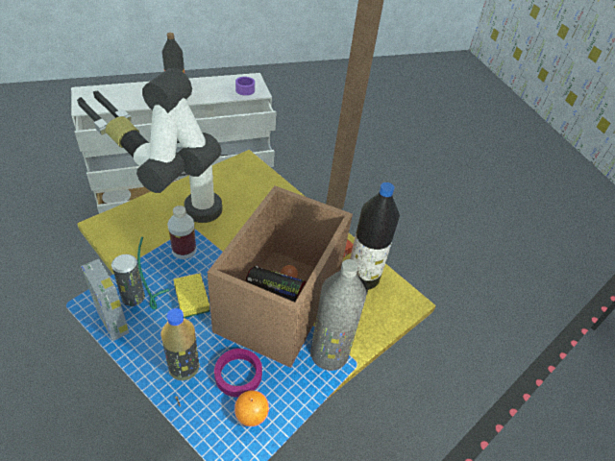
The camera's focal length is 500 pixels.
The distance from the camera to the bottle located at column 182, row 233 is 48.4 inches.
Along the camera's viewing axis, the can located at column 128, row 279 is 43.6 inches out.
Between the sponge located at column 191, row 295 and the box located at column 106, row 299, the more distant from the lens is the sponge.
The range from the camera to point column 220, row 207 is 54.9 inches.
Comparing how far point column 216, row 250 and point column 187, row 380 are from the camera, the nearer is point column 187, row 380.
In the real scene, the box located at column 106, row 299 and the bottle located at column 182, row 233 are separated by 10.6 inches, point to point.
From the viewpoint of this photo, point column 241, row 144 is 105.7 inches away.
